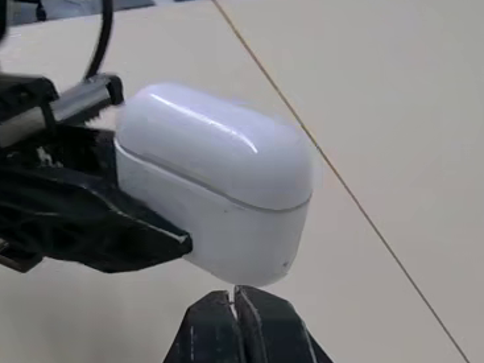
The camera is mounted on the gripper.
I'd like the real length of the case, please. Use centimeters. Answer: 4.8
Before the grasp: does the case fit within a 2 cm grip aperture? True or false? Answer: false
